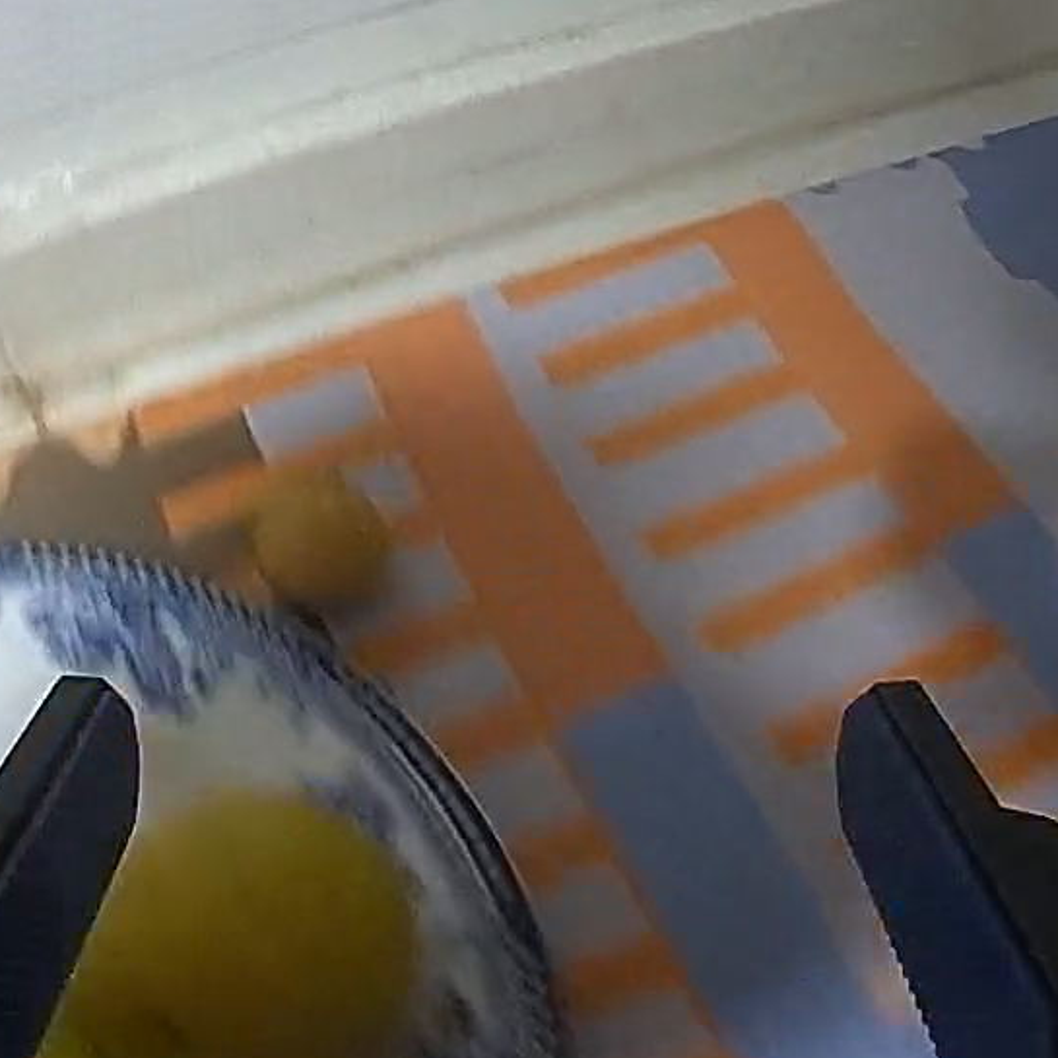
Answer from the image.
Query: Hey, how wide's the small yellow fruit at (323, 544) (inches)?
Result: 1.0 inches
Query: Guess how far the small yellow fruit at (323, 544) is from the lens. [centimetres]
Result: 21.7 centimetres
